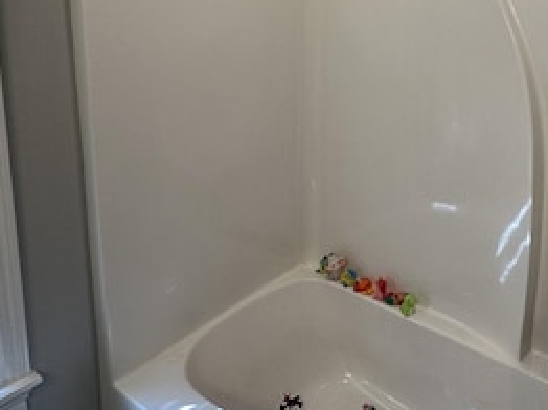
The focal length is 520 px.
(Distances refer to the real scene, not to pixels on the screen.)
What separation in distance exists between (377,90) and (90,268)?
3.10ft

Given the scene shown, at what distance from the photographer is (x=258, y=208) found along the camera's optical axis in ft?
5.80

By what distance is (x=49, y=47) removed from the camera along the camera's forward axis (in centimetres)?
122

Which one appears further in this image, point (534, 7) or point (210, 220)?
point (210, 220)

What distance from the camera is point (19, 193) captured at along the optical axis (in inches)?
50.5

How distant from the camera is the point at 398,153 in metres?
1.63

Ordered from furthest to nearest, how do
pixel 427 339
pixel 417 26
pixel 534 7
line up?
pixel 427 339, pixel 417 26, pixel 534 7

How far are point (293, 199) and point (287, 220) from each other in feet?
0.25

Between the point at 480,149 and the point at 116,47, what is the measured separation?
101cm

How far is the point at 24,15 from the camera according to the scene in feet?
3.81

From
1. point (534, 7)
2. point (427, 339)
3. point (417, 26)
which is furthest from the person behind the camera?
point (427, 339)

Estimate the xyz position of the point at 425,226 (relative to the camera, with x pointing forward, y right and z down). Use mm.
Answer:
(1644, 491, 61)

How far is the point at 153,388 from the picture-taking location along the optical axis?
1.52 meters

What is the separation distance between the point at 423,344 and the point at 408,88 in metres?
0.80

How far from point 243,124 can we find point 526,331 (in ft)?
3.39

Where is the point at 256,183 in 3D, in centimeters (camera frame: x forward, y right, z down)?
(173, -4, -9)

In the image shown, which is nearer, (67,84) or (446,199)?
(67,84)

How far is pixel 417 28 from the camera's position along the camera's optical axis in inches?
56.4

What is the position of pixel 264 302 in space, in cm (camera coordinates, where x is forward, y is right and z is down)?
(184, -1, 30)

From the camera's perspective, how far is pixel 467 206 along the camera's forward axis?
1518 millimetres

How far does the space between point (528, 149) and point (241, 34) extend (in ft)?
2.91

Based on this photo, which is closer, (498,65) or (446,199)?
(498,65)

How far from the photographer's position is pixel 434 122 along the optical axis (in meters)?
1.50
